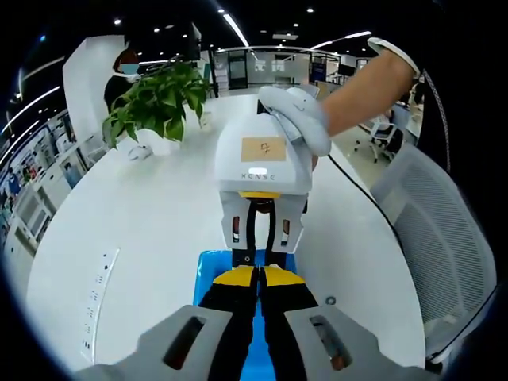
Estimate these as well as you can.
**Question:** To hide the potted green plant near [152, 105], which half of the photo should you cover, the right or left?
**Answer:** left

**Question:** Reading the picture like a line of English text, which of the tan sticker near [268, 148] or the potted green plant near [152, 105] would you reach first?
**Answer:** the potted green plant

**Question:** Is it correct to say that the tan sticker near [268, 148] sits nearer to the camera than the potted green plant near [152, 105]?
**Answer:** yes

